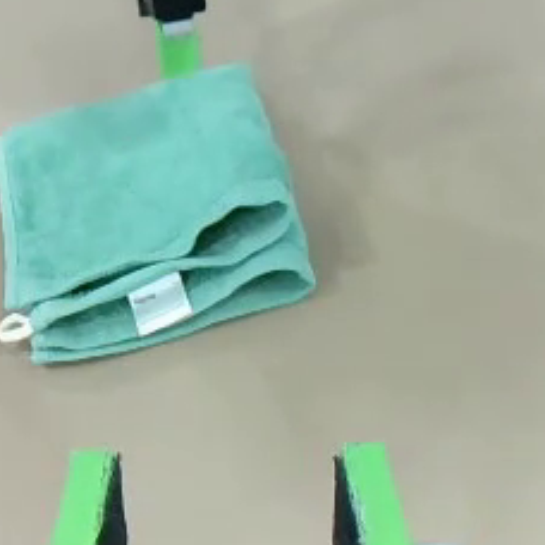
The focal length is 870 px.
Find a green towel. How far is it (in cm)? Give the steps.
Position in the image: (149, 192)
Edges: (6, 258), (288, 174)
Apparent size = √((288 − 6)² + (258 − 174)²) = 294 px
True size ≈ 17.0 cm
Depth = focal length × true size / apparent size = 870 × 17.0 / 294 = 50.3 cm
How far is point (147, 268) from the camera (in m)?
0.475
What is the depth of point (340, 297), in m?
0.473
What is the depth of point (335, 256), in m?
0.489
